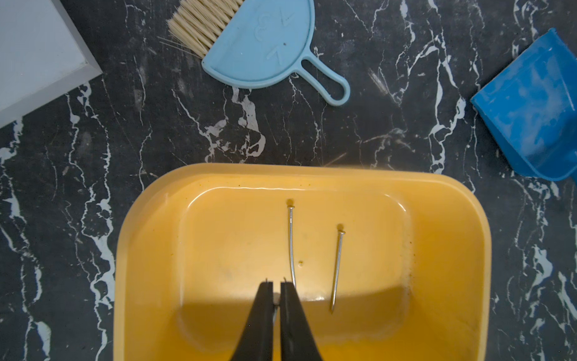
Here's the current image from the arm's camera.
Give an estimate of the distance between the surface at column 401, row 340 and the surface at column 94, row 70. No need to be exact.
Best guess: 0.34 m.
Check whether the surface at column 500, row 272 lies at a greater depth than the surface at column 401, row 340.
Yes.
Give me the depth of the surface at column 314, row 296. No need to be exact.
Somewhere near 0.20 m.
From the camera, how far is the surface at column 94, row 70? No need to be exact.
0.15 m.
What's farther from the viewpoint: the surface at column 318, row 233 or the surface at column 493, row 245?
The farther one is the surface at column 493, row 245.
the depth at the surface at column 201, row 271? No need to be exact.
Looks like 0.18 m.
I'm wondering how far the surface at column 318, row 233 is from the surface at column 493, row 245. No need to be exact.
Approximately 0.20 m.
